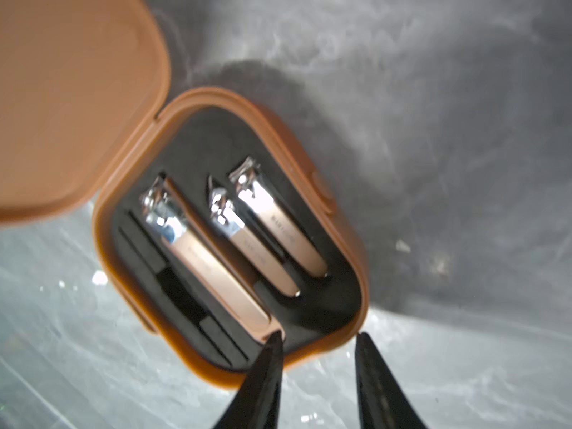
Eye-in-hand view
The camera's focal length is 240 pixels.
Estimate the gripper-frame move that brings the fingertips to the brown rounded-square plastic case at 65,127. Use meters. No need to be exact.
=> 0.09 left, 0.07 up, 0.03 forward
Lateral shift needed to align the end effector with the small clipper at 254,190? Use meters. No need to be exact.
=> 0.02 left
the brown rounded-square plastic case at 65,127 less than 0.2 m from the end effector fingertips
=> Yep
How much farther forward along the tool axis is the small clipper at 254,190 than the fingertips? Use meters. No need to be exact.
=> 0.02
